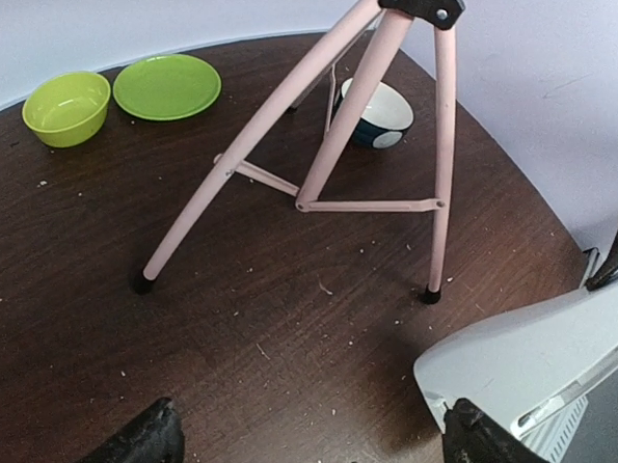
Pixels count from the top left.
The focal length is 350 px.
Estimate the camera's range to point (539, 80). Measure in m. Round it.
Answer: Around 0.56 meters
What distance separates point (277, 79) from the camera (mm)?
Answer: Around 520 millimeters
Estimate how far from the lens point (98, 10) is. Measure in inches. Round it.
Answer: Around 14 inches
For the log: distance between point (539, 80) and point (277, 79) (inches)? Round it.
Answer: Around 20 inches
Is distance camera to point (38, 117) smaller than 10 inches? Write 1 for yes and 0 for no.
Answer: 0
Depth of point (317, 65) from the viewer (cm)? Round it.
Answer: Around 19 centimeters
